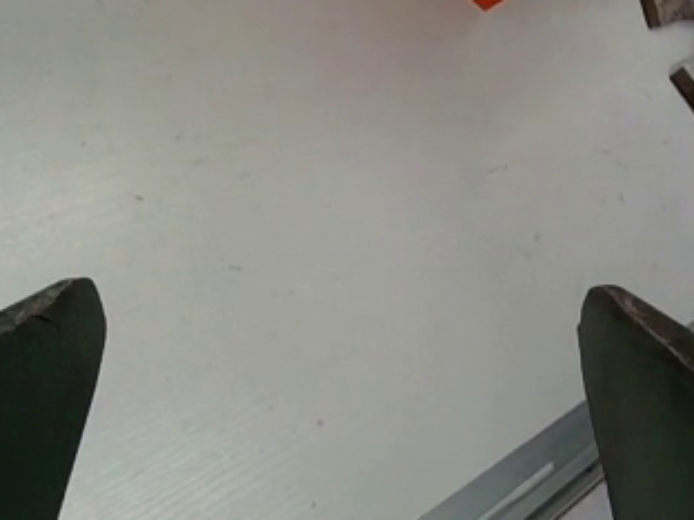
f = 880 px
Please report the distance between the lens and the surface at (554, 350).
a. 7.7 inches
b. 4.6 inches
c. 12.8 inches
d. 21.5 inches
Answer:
d. 21.5 inches
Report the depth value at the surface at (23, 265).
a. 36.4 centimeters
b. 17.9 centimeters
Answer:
a. 36.4 centimeters
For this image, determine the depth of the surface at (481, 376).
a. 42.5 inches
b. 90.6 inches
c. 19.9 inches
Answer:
c. 19.9 inches
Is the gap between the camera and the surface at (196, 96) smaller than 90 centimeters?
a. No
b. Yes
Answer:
b. Yes
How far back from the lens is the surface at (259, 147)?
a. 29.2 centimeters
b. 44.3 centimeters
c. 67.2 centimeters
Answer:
b. 44.3 centimeters
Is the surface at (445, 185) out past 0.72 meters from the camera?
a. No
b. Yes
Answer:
a. No
